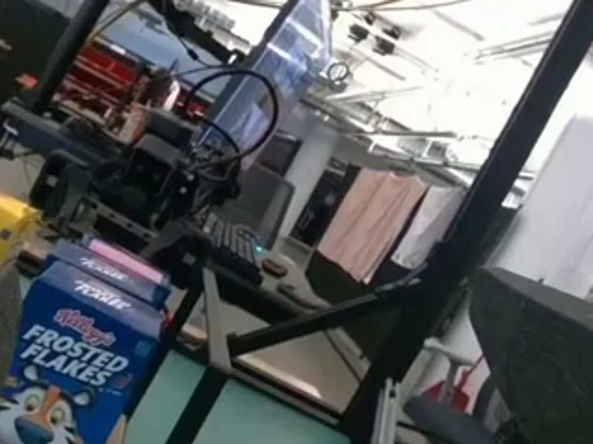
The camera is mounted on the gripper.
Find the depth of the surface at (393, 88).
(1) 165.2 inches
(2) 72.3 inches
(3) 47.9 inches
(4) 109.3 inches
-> 1
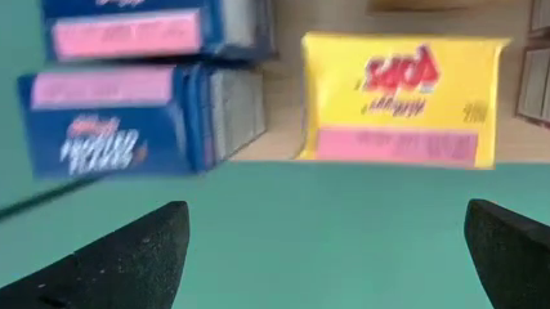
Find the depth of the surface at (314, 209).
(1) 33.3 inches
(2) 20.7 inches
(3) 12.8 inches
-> 3
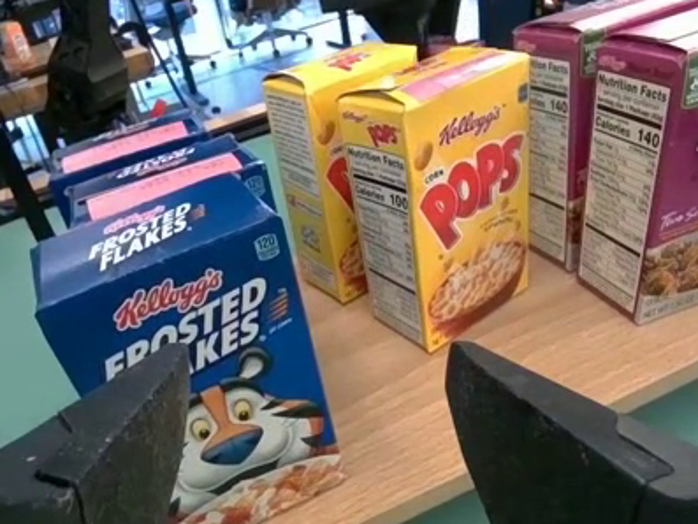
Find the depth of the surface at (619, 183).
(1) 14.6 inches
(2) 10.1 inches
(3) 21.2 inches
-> 2
